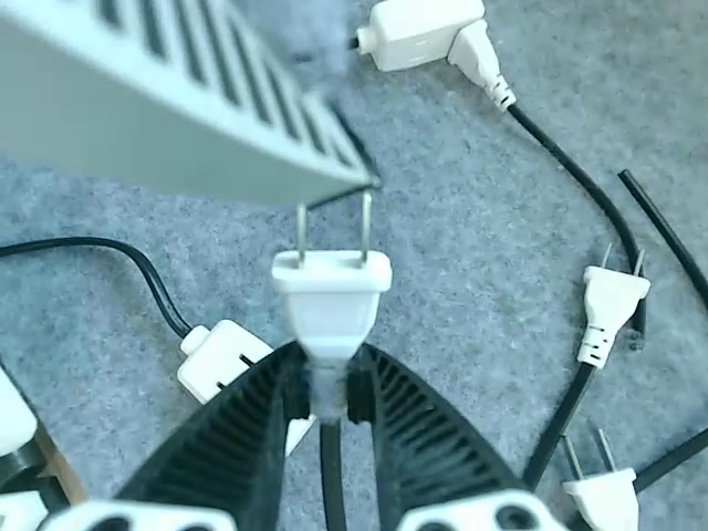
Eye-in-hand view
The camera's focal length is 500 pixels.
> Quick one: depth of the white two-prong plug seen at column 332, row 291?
10.5 centimeters
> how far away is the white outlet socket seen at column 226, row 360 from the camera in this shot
17.7 centimeters
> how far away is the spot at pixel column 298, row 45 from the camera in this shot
24.3 centimeters
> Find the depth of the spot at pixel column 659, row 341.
20.3 centimeters
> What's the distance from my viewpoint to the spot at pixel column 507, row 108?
23.1 centimeters
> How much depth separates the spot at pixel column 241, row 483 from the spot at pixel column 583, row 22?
17.2 centimeters
